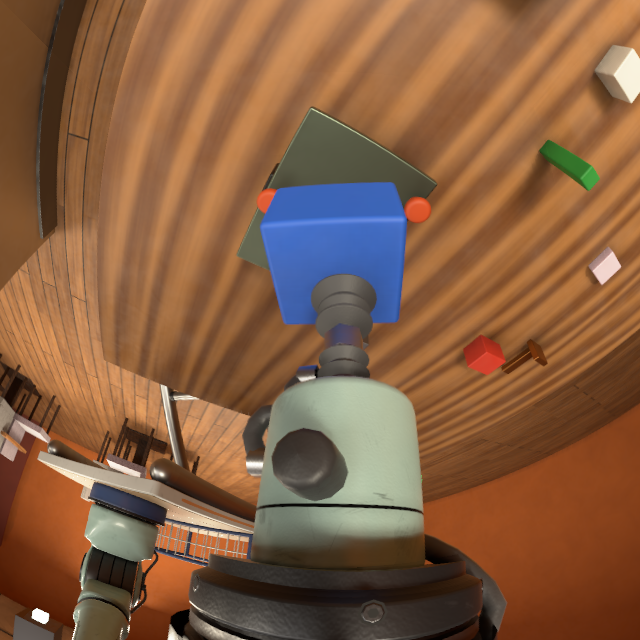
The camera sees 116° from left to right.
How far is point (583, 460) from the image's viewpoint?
2.57 m

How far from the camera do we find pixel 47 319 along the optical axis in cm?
164.8

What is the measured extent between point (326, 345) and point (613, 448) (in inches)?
166.42

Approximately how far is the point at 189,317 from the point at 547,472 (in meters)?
4.42

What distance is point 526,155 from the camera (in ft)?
0.77

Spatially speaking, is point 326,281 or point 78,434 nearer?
point 326,281

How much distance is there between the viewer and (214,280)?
38.1cm

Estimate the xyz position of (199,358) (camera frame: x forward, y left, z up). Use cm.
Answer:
(50.6, 20.4, -6.5)

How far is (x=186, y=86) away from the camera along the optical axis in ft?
0.70

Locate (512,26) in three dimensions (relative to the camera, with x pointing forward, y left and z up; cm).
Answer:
(14.8, -16.4, 25.0)

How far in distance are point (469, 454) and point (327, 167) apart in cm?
333.1

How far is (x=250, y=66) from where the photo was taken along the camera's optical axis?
0.20 metres

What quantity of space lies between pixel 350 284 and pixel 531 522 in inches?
180.19

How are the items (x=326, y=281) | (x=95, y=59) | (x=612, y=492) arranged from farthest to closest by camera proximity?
(x=612, y=492)
(x=95, y=59)
(x=326, y=281)

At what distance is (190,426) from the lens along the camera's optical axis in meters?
2.59

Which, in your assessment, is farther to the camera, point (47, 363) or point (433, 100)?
point (47, 363)

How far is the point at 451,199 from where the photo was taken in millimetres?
284

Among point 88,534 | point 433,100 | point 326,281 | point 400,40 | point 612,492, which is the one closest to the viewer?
point 326,281

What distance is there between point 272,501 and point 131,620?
620.3 cm

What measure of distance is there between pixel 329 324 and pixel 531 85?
0.970 feet

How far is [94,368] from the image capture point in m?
2.04

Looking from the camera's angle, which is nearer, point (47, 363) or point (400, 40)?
point (400, 40)

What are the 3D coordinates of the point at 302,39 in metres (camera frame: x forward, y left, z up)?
(0.186, 0.014, 0.228)
